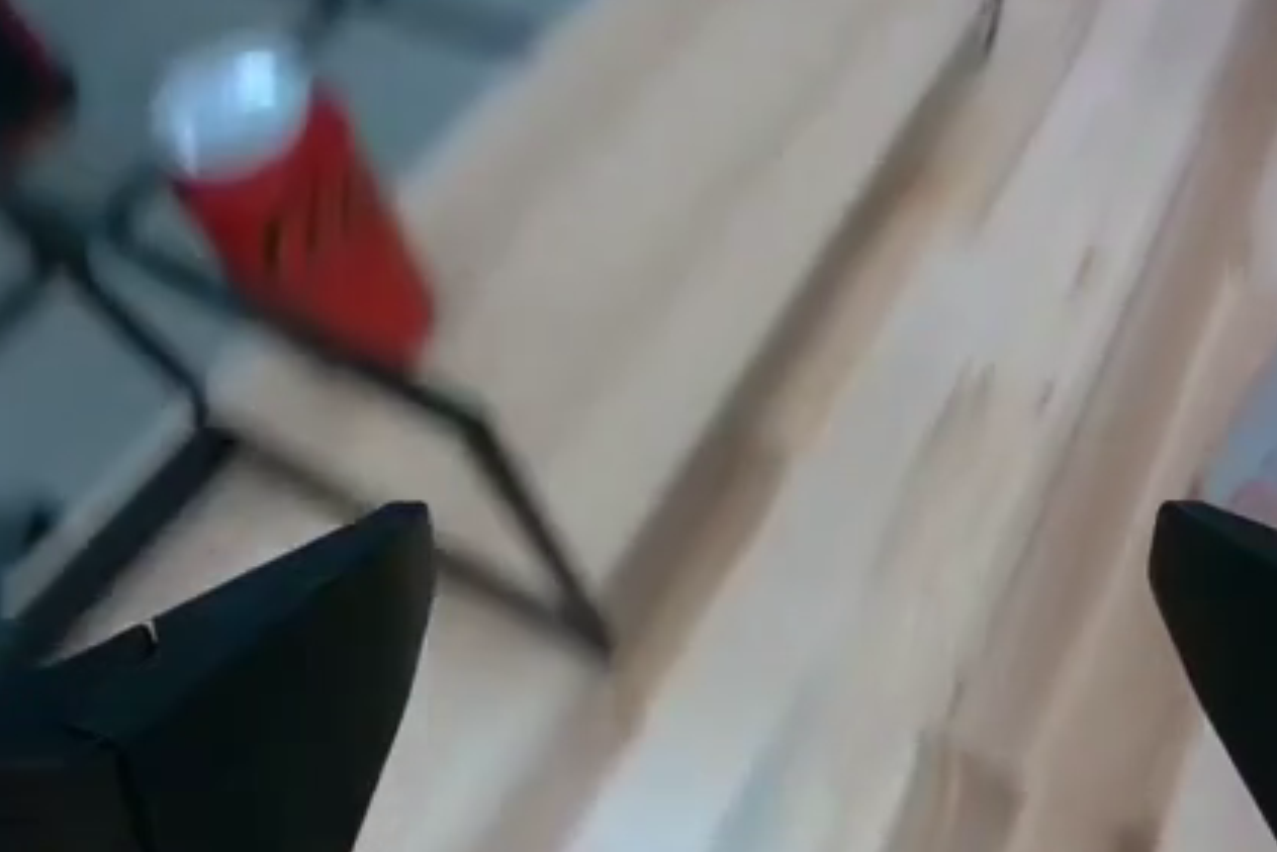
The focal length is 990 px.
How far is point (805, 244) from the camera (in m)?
0.437
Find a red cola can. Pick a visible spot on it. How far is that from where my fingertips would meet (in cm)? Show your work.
Where the fingertips would meet: pixel (794, 548), depth: about 11.0 cm
Red cola can: pixel (274, 174), depth: about 31.9 cm
Forward = object depth - fingertip depth = 31.9 - 11.0 = 20.9 cm
Right of the fingertips: about -15.0 cm
Down from the fingertips: about -8.5 cm
Straight-line distance = sqrt(forward^2 + right^2 + down^2) = sqrt(20.9^2 + (-15.0)^2 + (-8.5)^2) = 27.1 cm
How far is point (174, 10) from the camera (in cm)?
206.1
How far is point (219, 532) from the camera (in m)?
0.432
